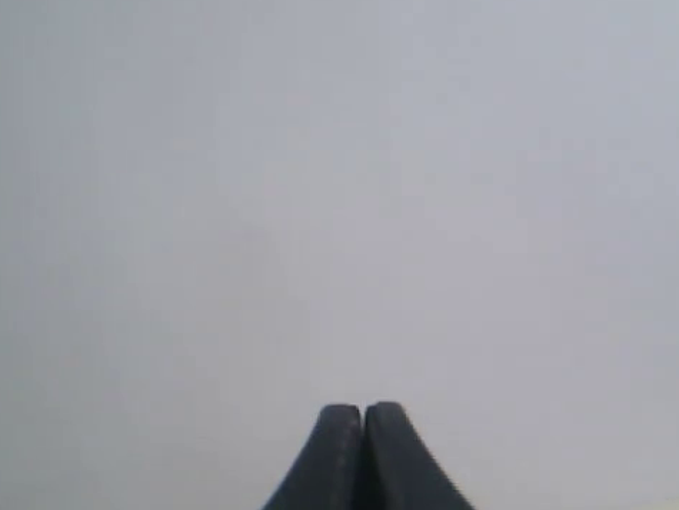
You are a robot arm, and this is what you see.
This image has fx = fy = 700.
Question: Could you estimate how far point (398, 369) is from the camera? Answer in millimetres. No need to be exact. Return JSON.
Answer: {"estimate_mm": 700}

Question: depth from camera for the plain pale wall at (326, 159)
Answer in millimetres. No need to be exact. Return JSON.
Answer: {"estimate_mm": 654}

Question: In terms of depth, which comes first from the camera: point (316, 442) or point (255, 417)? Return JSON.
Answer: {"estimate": "point (316, 442)"}

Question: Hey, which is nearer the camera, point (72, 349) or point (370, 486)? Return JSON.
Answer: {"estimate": "point (370, 486)"}

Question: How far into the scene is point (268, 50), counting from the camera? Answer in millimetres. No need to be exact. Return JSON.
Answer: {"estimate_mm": 635}

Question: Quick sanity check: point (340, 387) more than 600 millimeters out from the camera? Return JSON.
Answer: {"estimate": true}

